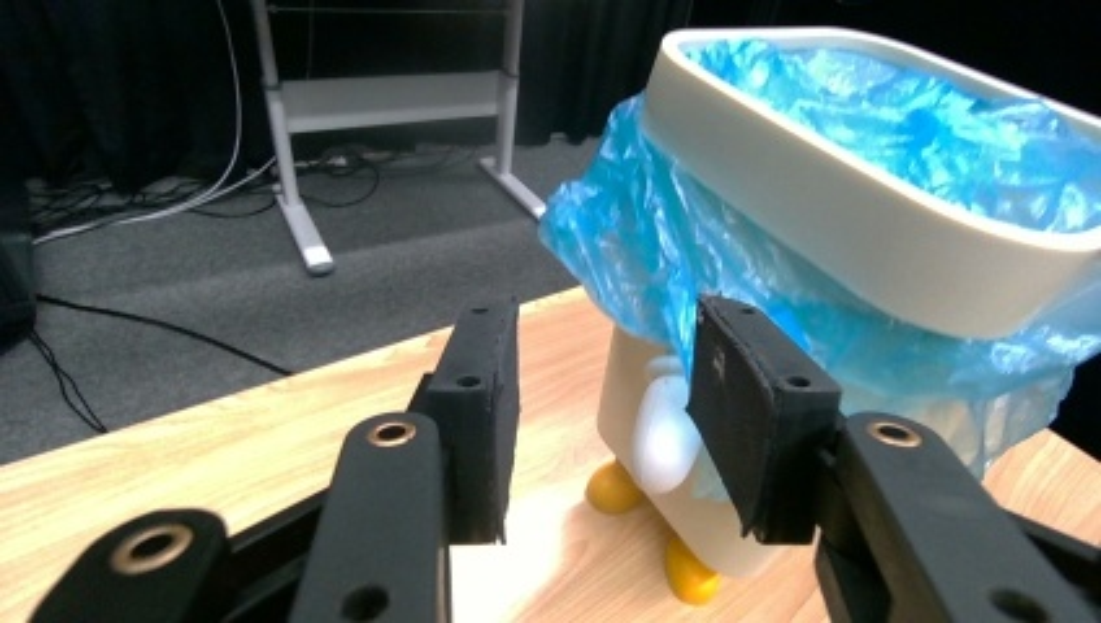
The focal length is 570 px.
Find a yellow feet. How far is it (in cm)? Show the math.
Position in the image: (614, 494)
Edge pixels: (598, 472), (625, 510)
Size in pixels = √((625 − 598)² + (510 − 472)²) = 47 px
Real size ≈ 3.3 cm
Distance = focal length × real size / size in pixels = 570 × 3.3 / 47 = 40.0 cm
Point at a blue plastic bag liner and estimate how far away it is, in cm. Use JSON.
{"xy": [653, 240], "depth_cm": 21.1}
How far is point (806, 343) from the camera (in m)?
0.191
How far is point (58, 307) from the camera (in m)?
1.305
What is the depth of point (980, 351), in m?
0.172
